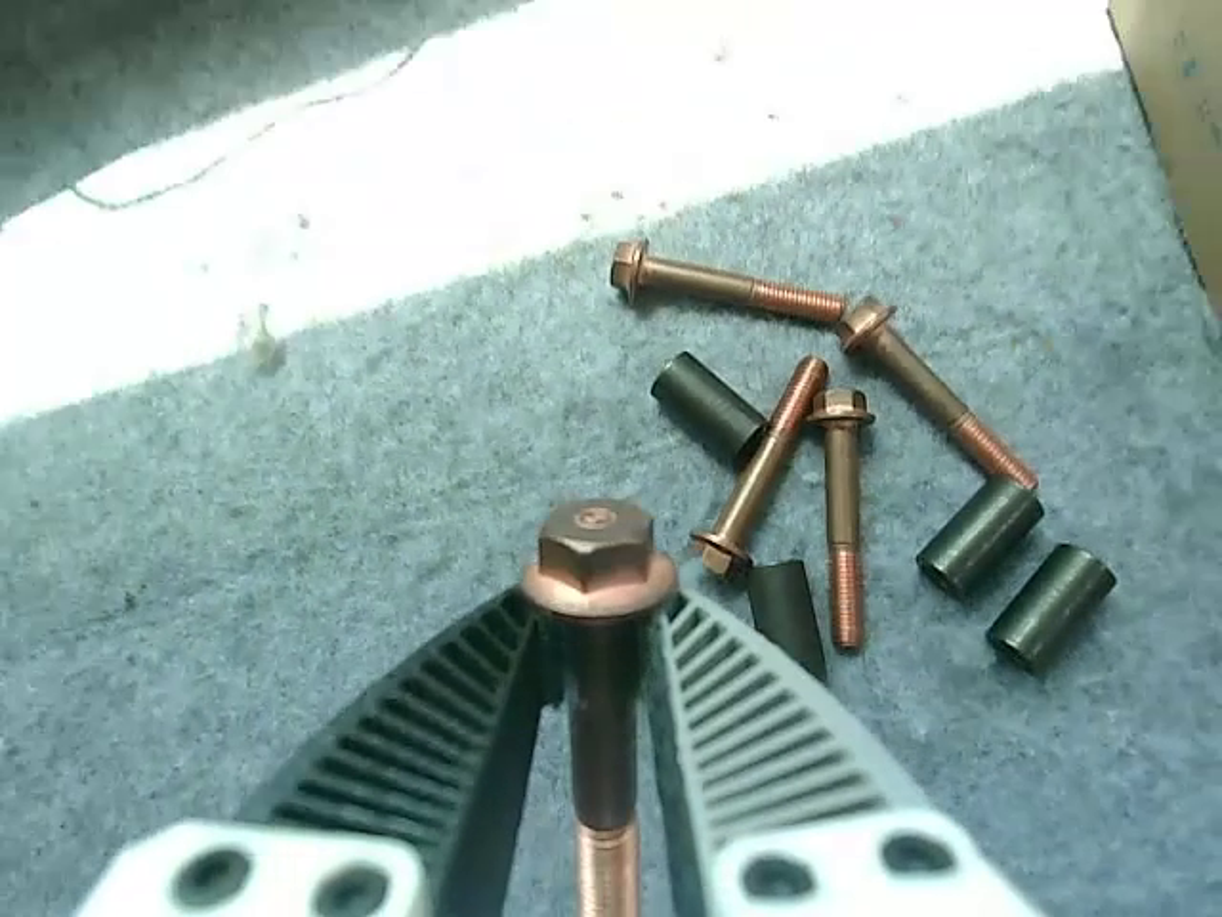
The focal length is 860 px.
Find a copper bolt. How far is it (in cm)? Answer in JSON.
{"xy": [867, 333], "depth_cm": 26.0}
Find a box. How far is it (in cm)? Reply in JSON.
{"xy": [1169, 39], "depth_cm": 25.4}
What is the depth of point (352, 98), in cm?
32.0
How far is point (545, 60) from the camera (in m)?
0.31
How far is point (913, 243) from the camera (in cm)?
27.9
